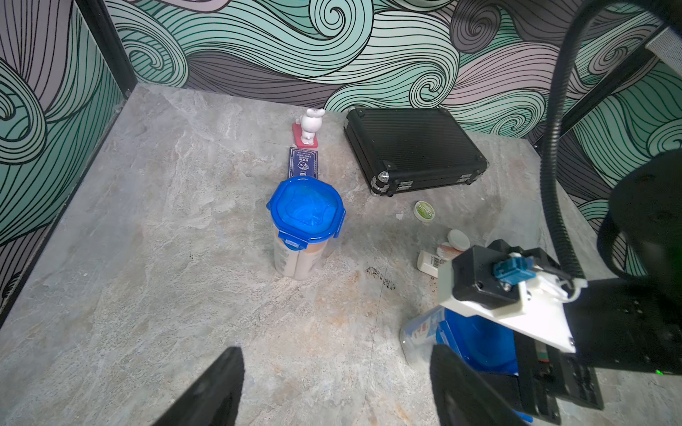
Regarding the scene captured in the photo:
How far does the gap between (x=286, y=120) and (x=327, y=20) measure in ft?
0.668

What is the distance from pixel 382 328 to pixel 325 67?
52.8 cm

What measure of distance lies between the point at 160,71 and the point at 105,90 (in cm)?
11.2

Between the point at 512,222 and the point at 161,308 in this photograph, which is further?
the point at 512,222

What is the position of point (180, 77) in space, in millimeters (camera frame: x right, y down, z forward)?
(-351, -298, 540)

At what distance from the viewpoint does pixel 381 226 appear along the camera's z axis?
0.458 meters

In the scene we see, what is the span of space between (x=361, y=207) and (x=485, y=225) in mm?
284

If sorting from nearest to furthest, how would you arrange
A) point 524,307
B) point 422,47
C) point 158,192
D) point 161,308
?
point 524,307 → point 161,308 → point 158,192 → point 422,47

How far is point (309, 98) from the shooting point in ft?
1.993

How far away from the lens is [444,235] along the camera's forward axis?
0.482 metres

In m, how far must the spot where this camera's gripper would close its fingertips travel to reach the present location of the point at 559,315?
0.165

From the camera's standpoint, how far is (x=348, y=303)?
0.372 m

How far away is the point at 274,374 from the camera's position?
30.8 cm

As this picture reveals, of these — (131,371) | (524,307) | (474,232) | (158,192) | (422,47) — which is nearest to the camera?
(524,307)

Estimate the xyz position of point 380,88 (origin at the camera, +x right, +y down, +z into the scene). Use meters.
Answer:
(0.114, -0.308, 0.607)

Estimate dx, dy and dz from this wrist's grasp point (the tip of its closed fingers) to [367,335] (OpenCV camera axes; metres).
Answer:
(0.047, 0.113, 0.259)

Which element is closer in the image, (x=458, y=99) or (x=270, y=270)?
(x=270, y=270)

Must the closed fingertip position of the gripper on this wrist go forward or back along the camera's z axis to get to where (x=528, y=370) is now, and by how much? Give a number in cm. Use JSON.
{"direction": "forward", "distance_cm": 8.1}

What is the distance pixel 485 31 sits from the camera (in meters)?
0.531

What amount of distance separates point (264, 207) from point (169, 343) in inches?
8.78

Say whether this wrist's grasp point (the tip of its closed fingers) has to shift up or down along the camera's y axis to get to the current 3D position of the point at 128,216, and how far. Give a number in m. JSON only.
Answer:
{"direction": "up", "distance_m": 0.052}

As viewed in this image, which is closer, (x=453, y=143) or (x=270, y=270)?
(x=270, y=270)

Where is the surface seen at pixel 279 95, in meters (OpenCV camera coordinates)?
(-0.140, -0.284, 0.592)

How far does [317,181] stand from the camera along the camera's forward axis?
0.299 m

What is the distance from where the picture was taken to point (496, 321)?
15.4 centimetres

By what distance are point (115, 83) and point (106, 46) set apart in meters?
0.063

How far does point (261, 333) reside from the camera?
32.8 centimetres
